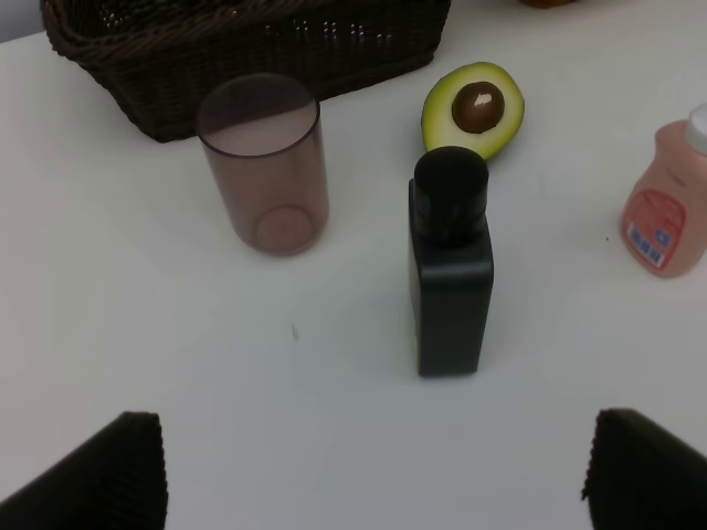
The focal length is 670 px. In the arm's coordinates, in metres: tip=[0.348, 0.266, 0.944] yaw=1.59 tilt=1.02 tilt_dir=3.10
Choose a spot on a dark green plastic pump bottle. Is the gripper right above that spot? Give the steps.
Dark green plastic pump bottle: at (451, 276)
Going straight down, the gripper lands: below the picture
Gap right in the picture ≈ 0.047 m
Gap up in the picture ≈ 0.116 m
Picture right, in the arm's axes = (cos(yaw), sin(yaw)) = (cos(1.59), sin(1.59)) = (-0.019, 1.000)
Picture up, in the arm's axes = (-sin(yaw), cos(yaw)) = (-1.000, -0.019)
Move = gap right * picture right + gap up * picture up = 0.047 * (-0.019, 1.000) + 0.116 * (-1.000, -0.019) = (-0.117, 0.045) m
Goal = tip + move = (0.348, 0.266) + (-0.117, 0.045) = (0.231, 0.311) m
Length of the move = sqrt((-0.117)^2 + 0.045^2) = 0.125 m
Lined up (within 0.02 m)? 0.125 >= 0.02, so no
